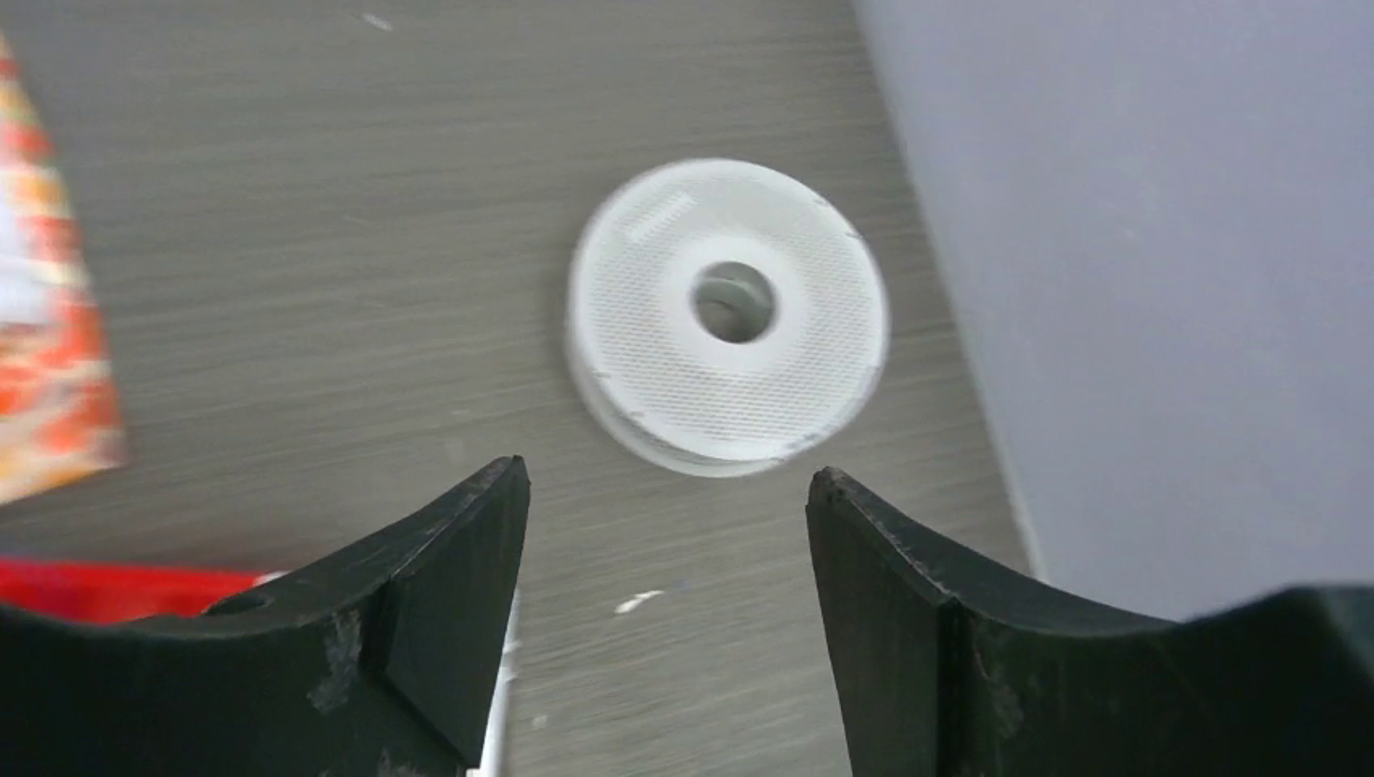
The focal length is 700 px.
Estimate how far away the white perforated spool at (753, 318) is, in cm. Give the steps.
Physical size ≈ 19.9 cm
Edge pixels: (569, 318), (887, 318)
Size in the image = 887 − 569 = 318 px
Depth = focal length × physical size ÷ size in the image = 700 × 19.9 ÷ 318 = 43.8 cm
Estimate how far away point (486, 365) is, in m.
0.455
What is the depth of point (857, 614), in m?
0.110
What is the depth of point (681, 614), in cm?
44.2
